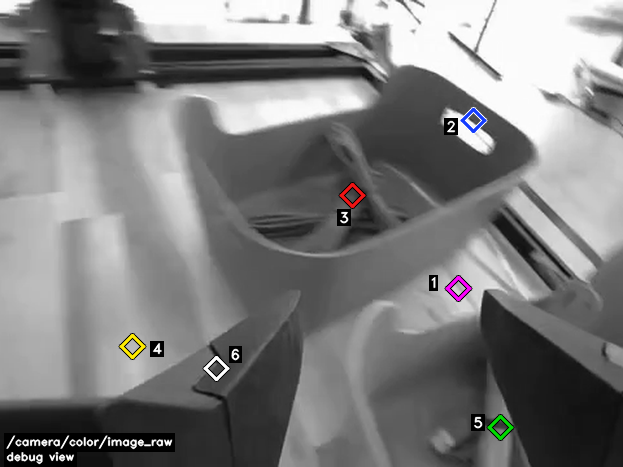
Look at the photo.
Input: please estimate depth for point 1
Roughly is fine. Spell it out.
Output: thirty-eight centimetres
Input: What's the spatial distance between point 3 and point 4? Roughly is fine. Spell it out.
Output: twenty-two centimetres
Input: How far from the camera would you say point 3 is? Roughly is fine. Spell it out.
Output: forty-one centimetres
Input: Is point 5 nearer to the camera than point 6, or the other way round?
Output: point 6
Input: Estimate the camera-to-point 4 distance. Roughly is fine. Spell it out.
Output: thirty-one centimetres
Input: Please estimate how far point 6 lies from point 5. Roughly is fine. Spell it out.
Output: twenty-four centimetres
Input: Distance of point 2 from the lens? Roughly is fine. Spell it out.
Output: forty centimetres
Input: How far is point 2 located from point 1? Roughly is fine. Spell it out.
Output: sixteen centimetres
